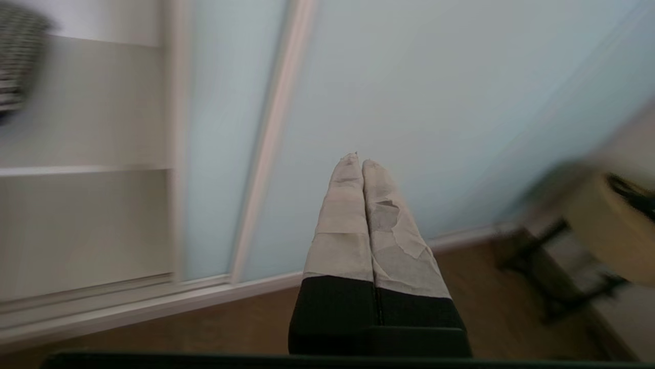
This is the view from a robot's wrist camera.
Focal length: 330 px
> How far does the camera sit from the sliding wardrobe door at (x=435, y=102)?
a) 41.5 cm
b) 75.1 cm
b
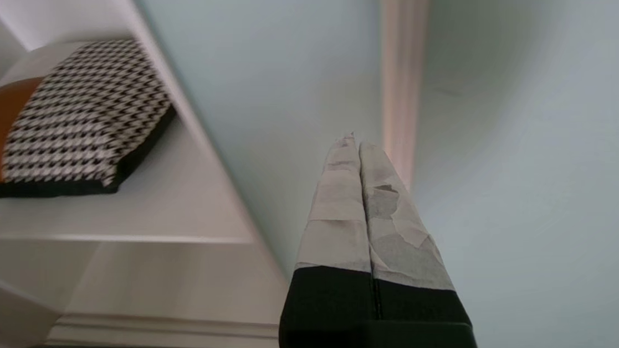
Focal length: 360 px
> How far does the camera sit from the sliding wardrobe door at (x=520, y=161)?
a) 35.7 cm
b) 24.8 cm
b
